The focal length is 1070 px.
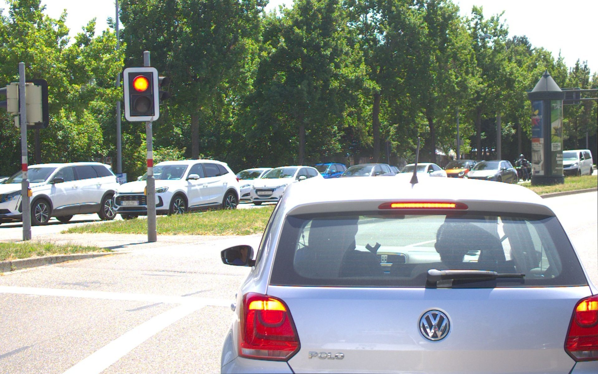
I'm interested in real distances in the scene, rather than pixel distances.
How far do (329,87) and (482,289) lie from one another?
6134cm

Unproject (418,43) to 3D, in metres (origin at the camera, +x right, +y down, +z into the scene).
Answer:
(6.89, -7.89, 60.71)

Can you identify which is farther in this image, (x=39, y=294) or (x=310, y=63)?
(x=310, y=63)

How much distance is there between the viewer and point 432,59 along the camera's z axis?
60435mm

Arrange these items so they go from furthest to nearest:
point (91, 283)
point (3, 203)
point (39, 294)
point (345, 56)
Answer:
point (345, 56) > point (3, 203) > point (91, 283) > point (39, 294)

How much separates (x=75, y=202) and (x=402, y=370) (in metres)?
25.4

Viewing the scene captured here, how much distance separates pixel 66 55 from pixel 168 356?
30.2 metres

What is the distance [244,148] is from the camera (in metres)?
60.9

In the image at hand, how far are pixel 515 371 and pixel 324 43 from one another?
50.6 m

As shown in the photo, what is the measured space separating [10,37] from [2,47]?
1.09m

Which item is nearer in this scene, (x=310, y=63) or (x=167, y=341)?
(x=167, y=341)

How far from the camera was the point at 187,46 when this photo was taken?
43.8m

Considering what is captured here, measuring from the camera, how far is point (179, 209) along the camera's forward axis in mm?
28204

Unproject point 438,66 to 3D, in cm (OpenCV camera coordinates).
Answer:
(790, -650, 5972)

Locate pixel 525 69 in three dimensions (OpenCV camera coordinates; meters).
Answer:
(16.93, -8.33, 79.00)

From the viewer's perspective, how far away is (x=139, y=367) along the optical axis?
8.17m

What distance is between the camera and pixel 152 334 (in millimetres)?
9558

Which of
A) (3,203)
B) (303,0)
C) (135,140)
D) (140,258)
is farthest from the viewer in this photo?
(303,0)

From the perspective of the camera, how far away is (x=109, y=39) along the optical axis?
39.5 m

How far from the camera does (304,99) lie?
52872mm

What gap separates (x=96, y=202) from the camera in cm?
2943

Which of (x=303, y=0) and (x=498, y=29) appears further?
(x=498, y=29)

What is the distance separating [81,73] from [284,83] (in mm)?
16461
